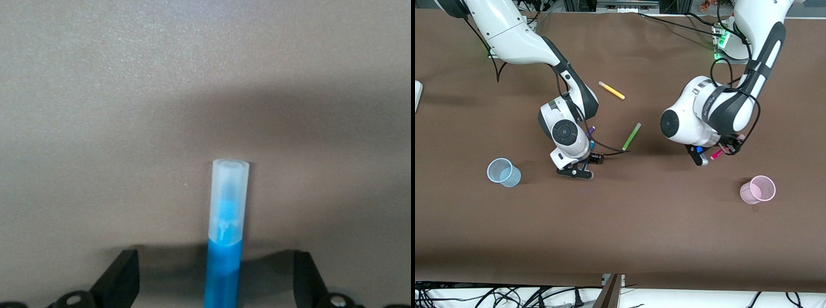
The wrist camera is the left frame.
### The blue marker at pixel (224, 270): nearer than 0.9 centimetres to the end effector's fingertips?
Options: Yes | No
No

